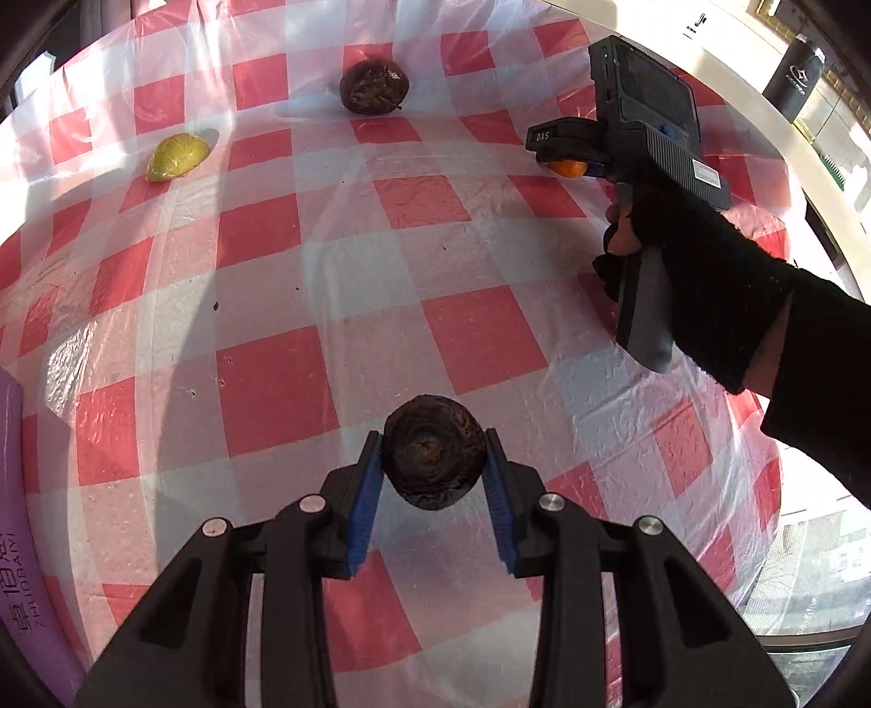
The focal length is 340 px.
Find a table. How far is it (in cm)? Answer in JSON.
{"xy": [283, 382], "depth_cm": 14.8}
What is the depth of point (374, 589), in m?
0.118
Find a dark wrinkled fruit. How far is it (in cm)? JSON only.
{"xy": [434, 452], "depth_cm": 10.5}
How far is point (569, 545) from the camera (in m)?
0.061
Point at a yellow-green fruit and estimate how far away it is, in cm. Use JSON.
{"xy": [178, 158], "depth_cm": 18.1}
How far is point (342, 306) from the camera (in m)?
0.170
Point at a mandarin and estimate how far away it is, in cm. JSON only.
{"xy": [568, 168], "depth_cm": 25.4}
